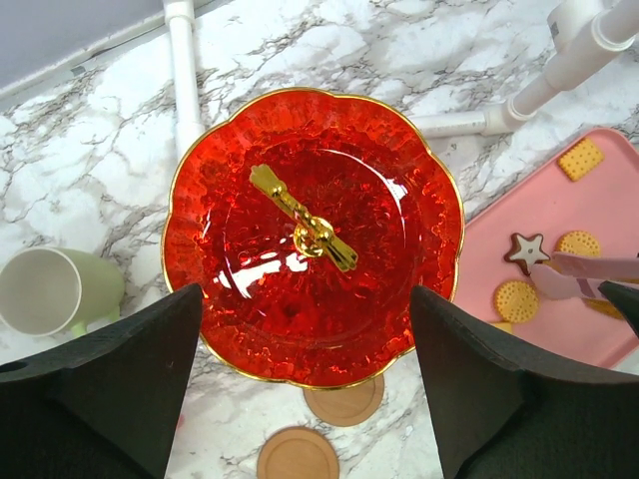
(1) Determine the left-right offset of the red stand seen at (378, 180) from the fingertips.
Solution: 3.9 cm to the right
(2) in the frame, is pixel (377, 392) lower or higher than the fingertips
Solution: lower
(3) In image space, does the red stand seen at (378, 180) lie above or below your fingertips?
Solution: above
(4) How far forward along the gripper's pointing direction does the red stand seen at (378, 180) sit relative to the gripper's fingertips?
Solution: 9.2 cm
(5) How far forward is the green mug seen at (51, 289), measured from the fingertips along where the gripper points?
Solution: 14.5 cm
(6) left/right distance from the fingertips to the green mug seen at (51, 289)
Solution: 28.0 cm to the left
